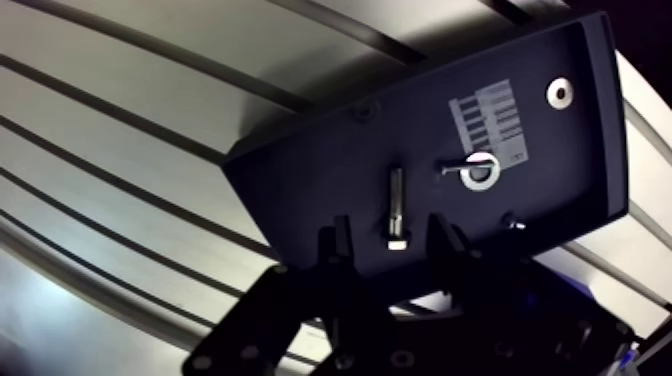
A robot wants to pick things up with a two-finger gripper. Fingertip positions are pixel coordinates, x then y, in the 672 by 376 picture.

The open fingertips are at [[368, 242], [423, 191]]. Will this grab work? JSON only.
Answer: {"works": false, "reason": "slips"}

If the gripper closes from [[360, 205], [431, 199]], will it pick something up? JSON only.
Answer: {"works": true}

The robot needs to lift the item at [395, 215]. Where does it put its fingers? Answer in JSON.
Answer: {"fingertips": [[368, 206], [424, 202]]}

